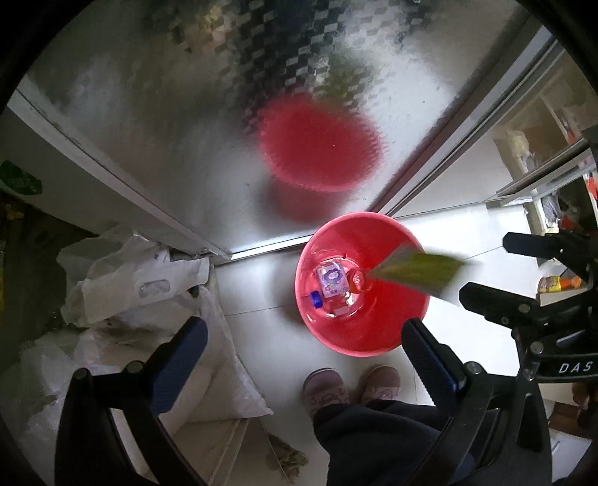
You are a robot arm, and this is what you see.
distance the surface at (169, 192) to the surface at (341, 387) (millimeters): 524
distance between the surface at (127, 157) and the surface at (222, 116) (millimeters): 77
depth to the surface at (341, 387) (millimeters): 467
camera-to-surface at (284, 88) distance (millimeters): 108
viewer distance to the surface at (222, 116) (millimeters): 117
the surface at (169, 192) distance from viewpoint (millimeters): 182
